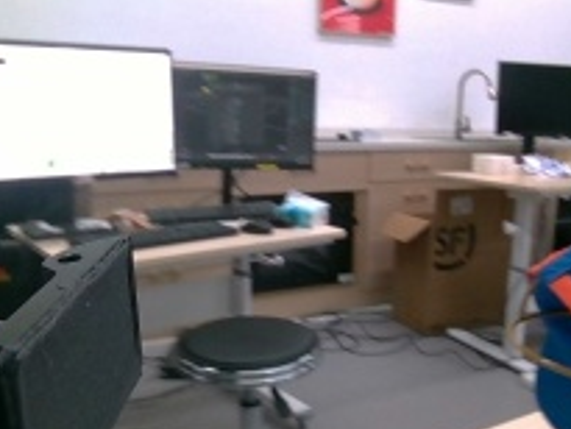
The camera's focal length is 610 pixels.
Measured from the camera, the spot at pixel (332, 307) is 2.99 m away.
Of the spot at pixel (235, 279) and the spot at pixel (472, 110), the more distant from the viewpoint is the spot at pixel (472, 110).
Relative to the camera, the spot at pixel (293, 316) sits at a depth of 2.90 m.
The camera depth at the spot at pixel (51, 45) is 1.60 m.
Going straight from the spot at pixel (235, 279) to the spot at pixel (469, 160) covers 1.67 m.
